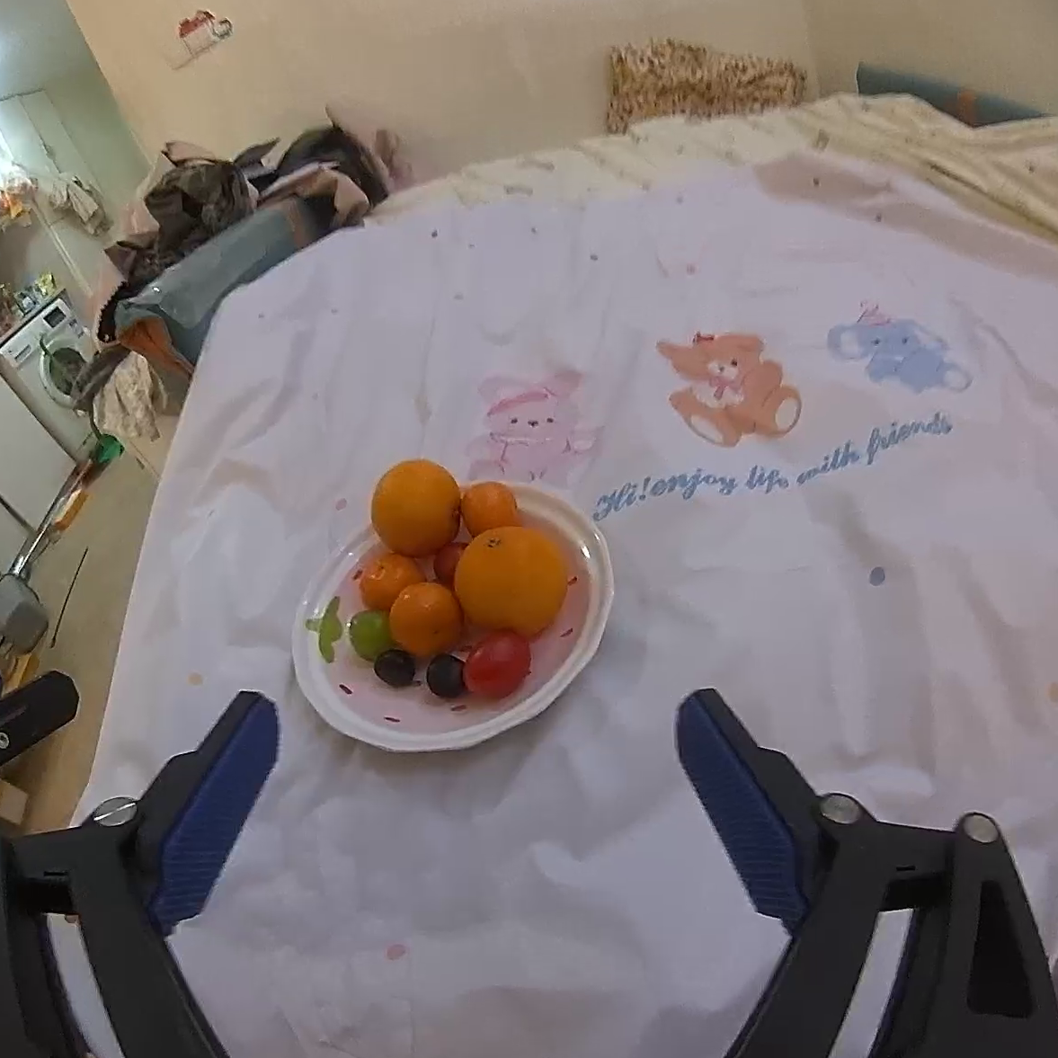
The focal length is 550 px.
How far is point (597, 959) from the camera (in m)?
0.17
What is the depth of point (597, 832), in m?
0.22
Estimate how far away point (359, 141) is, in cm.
107.7
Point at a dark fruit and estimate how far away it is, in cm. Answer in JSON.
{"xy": [446, 672], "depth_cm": 29.7}
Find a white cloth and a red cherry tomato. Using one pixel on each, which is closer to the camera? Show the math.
White cloth: at (496, 859), depth ≈ 22.8 cm
Red cherry tomato: at (496, 664), depth ≈ 28.2 cm
Depths: 22.8 < 28.2
Closer: white cloth
